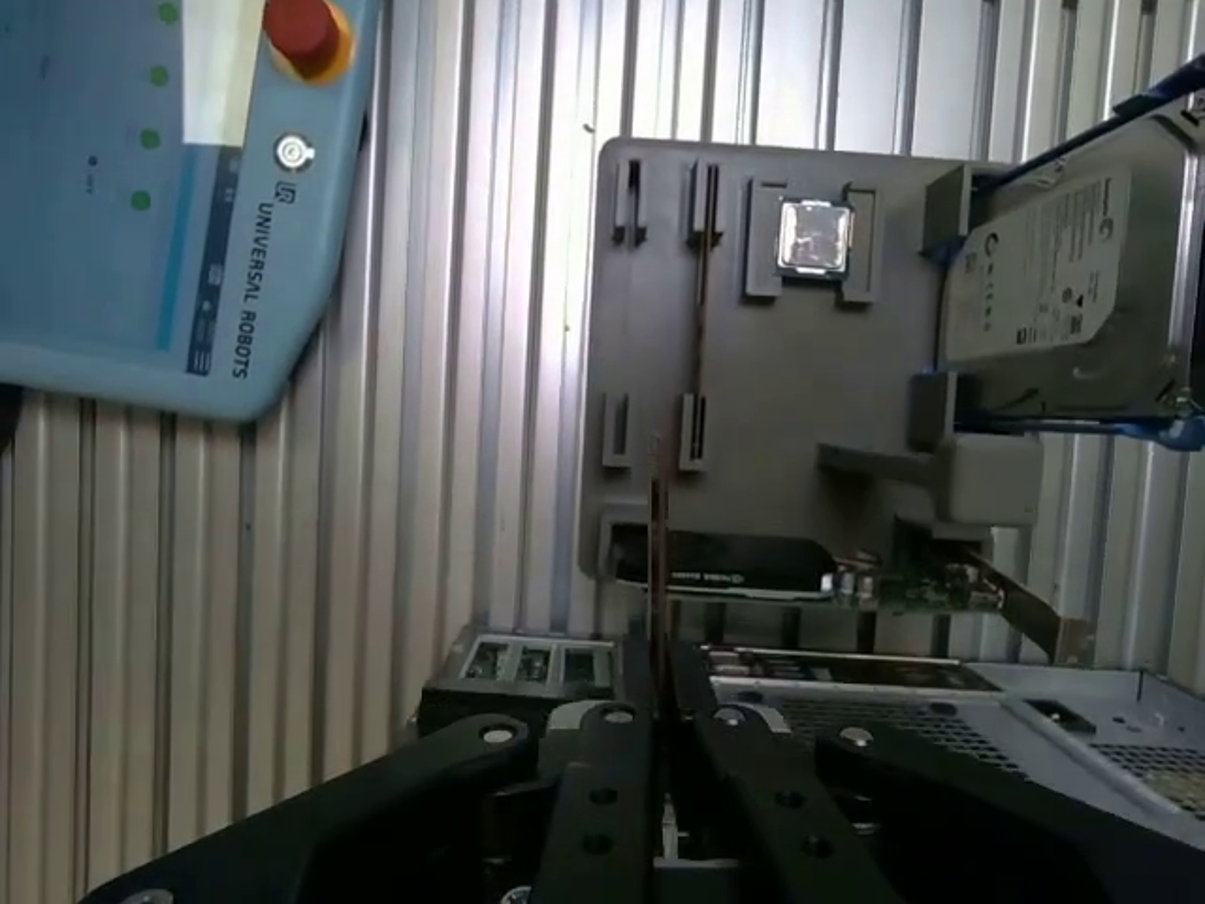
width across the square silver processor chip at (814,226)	0.033m.
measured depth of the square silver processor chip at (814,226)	0.352m.
